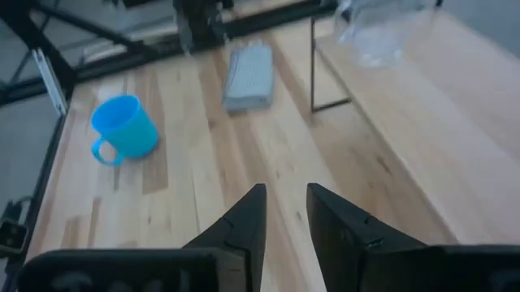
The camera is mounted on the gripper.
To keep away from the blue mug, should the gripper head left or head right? right
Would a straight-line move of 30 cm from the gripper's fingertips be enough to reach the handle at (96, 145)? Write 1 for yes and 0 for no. 0
